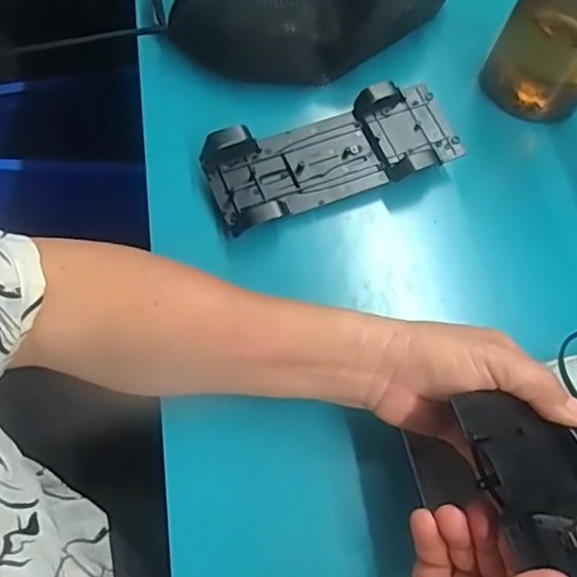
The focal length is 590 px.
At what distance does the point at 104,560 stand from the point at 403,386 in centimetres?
24.8

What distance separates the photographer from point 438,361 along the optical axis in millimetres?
324

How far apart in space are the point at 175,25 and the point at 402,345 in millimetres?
324

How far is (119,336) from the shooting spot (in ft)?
1.109

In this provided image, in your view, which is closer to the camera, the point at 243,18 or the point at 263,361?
the point at 263,361

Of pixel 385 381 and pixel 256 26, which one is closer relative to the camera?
pixel 385 381

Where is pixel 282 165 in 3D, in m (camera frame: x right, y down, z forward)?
(-0.004, -0.093, 0.446)

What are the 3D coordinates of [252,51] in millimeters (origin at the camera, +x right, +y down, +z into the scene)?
(-29, -191, 473)

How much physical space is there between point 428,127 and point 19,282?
0.322 metres

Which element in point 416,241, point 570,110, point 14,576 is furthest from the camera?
point 570,110

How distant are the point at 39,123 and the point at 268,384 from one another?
84.8 cm

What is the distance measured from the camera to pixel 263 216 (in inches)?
16.11

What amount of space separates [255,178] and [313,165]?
0.047 meters

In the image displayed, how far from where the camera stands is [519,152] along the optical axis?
1.823 ft

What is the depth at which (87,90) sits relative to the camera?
99.3 centimetres

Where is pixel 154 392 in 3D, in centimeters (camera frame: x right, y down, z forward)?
(-8.3, 6.4, 36.4)

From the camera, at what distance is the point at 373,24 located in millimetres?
464

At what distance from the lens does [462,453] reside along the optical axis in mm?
369

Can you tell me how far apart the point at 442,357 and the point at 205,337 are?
0.441 feet

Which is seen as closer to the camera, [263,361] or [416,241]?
[263,361]

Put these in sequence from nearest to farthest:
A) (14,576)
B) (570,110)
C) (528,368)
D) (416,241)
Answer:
(14,576) → (528,368) → (416,241) → (570,110)

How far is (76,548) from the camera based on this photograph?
38.4 centimetres

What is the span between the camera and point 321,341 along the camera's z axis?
13.37 inches
